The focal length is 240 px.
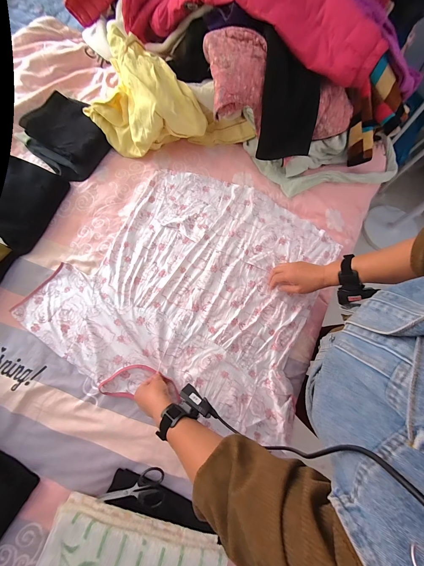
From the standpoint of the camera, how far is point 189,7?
0.583 metres

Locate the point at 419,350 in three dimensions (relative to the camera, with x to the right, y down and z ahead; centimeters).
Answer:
(17.7, 5.7, 20.2)

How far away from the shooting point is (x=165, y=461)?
0.498m

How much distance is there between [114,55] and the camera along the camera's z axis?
26.81 inches

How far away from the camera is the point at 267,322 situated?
60.6cm

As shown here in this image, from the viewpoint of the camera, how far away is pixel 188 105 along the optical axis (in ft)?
2.107

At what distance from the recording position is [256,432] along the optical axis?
532 mm

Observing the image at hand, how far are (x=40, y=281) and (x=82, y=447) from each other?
41.6cm

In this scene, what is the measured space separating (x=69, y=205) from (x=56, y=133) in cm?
20.9

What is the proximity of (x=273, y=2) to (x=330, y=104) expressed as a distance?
0.804 feet

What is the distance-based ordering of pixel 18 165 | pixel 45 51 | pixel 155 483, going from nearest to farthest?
pixel 155 483 < pixel 18 165 < pixel 45 51

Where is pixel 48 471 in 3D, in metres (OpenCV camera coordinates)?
(-0.343, 0.394, 0.495)

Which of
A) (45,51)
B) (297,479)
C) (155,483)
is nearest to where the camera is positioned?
(297,479)

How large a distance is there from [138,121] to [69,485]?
872 millimetres

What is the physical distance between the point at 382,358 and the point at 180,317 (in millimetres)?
444

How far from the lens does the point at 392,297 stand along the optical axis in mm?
279

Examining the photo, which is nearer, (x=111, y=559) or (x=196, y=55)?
(x=111, y=559)

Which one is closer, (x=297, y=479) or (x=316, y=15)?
(x=297, y=479)

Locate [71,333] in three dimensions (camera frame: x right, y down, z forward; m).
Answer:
(-0.344, 0.124, 0.577)

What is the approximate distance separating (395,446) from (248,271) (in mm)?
478

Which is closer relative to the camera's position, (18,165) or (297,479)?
(297,479)

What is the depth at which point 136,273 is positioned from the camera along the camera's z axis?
634mm

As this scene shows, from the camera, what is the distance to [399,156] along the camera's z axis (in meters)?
1.711
